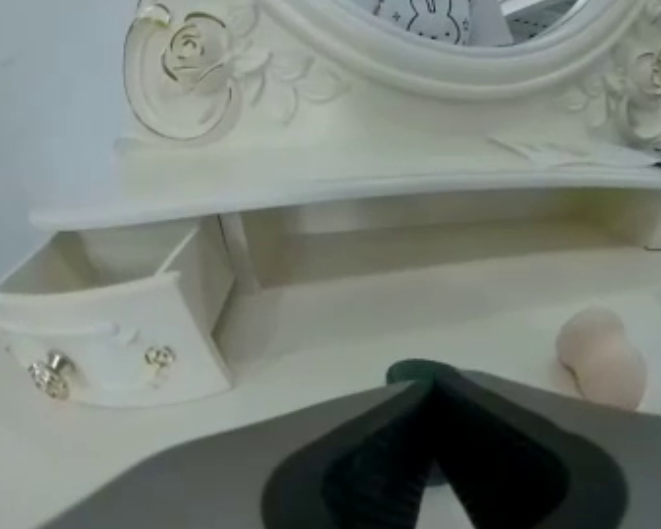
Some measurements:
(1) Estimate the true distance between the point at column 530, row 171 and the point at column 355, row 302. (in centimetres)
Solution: ~16.1cm
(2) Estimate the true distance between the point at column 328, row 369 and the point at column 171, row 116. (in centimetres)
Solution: ~26.4cm
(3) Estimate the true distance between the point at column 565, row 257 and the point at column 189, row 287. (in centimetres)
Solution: ~29.9cm
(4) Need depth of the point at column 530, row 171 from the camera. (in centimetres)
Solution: Around 16.8cm.
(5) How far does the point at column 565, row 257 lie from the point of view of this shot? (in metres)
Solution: Looks like 0.219m.
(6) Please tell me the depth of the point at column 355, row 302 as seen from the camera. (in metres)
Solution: Estimated at 0.221m.
